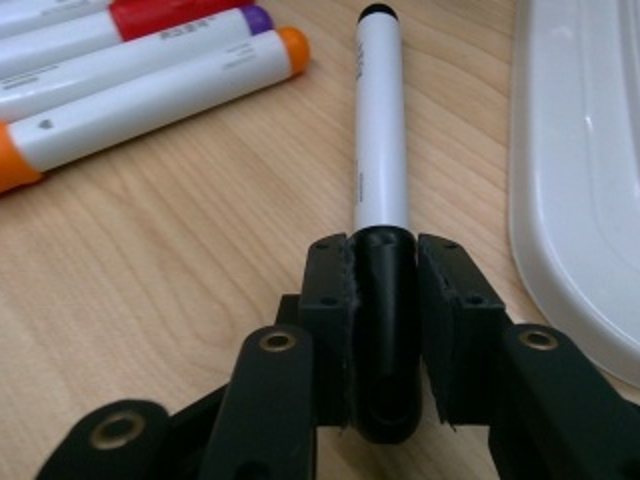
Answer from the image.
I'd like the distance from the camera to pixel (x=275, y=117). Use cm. 14.2 centimeters
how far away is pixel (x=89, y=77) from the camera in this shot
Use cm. 13.3 centimeters
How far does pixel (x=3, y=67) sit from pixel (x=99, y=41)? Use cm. 2.9 centimeters
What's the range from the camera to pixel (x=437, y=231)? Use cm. 12.2 centimeters
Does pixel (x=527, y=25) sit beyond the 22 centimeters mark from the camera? No
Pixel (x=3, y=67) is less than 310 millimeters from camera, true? Yes
